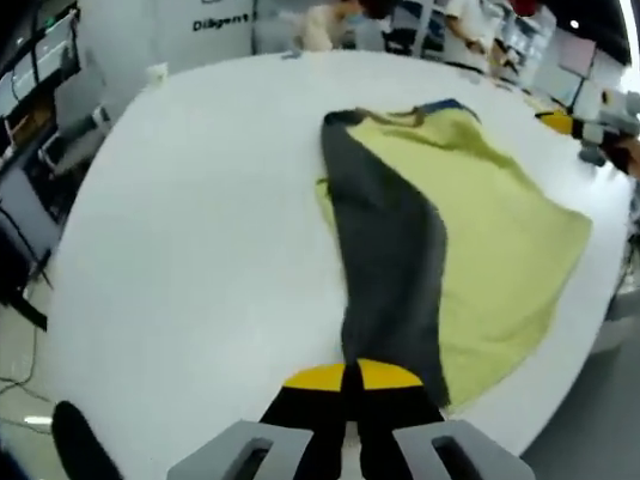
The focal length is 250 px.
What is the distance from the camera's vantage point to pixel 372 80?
569 millimetres

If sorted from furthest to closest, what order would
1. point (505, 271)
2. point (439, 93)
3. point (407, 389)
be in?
point (439, 93), point (505, 271), point (407, 389)

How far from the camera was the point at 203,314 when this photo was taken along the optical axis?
181mm

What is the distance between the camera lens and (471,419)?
128mm

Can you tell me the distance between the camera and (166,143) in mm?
344

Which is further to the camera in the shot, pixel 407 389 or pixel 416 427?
pixel 407 389

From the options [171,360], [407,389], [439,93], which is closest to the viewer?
[407,389]

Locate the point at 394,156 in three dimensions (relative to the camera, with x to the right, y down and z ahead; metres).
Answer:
(0.097, -0.113, 0.318)

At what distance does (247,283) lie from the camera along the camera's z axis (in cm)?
20.0

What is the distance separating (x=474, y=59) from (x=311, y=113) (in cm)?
145.8

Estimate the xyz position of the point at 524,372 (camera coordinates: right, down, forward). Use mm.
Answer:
(173, 115, 144)

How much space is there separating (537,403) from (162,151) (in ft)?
1.832

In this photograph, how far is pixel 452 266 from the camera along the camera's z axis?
8.39 inches

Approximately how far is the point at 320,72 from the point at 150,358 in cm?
71.9

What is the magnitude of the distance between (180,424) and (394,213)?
245 mm

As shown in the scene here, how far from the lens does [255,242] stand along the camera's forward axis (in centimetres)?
22.5

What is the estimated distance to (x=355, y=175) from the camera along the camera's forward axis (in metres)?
0.257

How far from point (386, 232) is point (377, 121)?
0.256 metres

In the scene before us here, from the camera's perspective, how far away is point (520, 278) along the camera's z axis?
20.5 cm

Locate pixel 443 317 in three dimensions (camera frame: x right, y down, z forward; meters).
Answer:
(0.099, 0.063, 0.182)

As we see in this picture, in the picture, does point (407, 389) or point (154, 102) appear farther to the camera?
point (154, 102)

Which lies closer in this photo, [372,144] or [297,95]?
[372,144]

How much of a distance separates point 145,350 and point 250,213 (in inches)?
6.40
